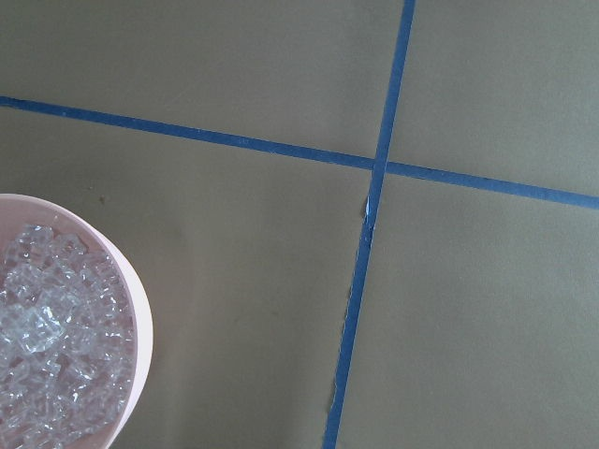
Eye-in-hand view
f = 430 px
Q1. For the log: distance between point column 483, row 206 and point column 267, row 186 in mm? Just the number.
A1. 183

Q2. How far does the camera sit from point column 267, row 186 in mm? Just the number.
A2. 374

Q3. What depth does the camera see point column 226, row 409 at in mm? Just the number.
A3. 350

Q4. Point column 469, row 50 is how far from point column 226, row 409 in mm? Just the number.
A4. 369

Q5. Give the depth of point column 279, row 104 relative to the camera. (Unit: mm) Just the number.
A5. 384

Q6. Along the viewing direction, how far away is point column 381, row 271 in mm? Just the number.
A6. 358

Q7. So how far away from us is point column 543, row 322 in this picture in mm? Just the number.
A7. 345

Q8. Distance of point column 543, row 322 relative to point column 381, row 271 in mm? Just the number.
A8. 134

